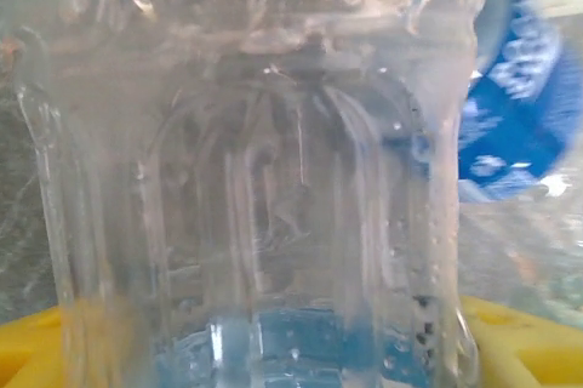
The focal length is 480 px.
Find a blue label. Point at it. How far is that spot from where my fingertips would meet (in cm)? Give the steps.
Where the fingertips would meet: pixel (283, 318), depth ≈ 9.4 cm
Blue label: pixel (527, 104), depth ≈ 12.3 cm
Forward = object depth − fingertip depth = 12.3 − 9.4 = 2.9 cm
Right of the fingertips ≈ 6.4 cm
Down from the fingertips ≈ -4.4 cm
Total distance = √(forward² + right² + down²) = √(2.9² + 6.4² + (-4.4)²) = 8.3 cm
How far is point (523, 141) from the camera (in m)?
0.128
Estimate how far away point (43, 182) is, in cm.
11.6
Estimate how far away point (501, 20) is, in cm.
11.8
